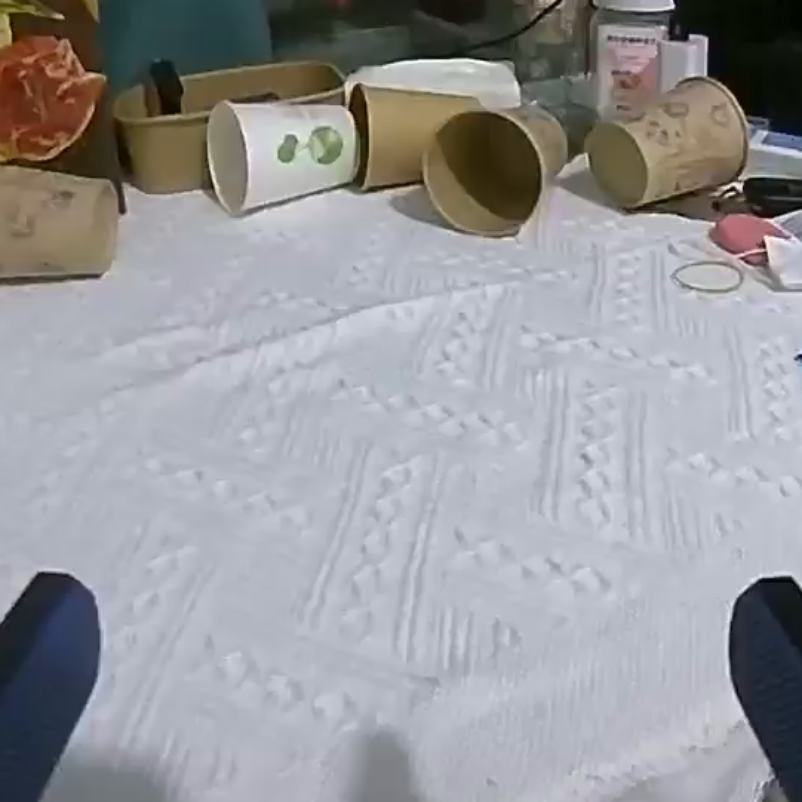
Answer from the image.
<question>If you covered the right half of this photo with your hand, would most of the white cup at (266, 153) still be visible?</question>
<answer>yes</answer>
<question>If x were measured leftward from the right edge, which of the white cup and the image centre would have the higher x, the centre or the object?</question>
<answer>the object</answer>
